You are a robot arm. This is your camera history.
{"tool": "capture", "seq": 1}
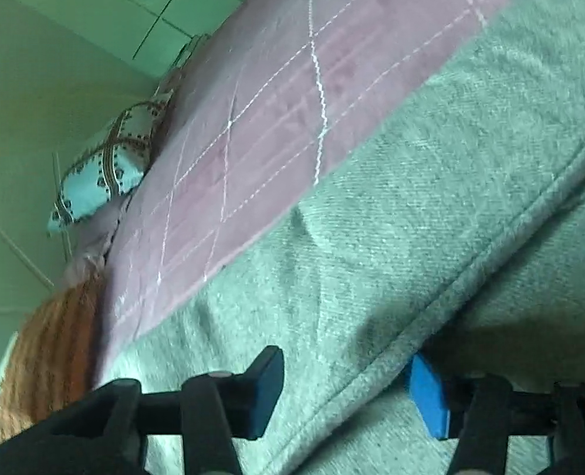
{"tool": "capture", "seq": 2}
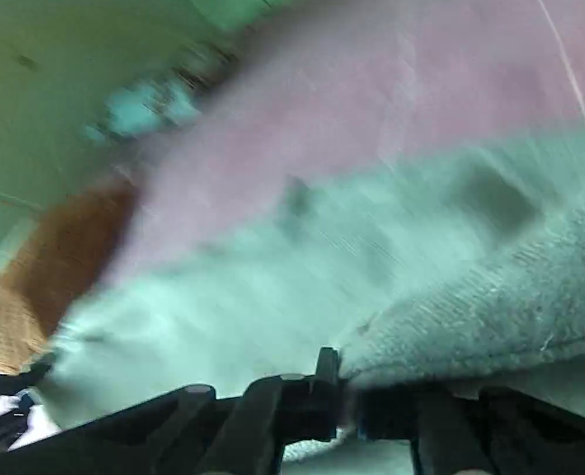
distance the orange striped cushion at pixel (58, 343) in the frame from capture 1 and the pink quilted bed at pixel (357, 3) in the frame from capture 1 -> 0.686 meters
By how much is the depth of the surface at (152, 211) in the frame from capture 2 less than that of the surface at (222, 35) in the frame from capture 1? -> 0.412 meters
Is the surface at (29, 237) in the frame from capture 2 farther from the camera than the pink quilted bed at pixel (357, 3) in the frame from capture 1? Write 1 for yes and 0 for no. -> 1
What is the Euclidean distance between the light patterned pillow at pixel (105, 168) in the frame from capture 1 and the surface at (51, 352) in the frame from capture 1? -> 0.473 meters
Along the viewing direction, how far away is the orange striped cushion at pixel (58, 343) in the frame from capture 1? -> 0.674 meters
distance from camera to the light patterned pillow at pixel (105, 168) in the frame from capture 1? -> 0.972 meters
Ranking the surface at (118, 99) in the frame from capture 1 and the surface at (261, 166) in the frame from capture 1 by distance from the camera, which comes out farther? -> the surface at (118, 99) in the frame from capture 1
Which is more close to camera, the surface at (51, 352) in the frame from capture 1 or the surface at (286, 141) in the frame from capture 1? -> the surface at (286, 141) in the frame from capture 1
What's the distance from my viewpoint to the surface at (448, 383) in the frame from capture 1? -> 0.095 meters
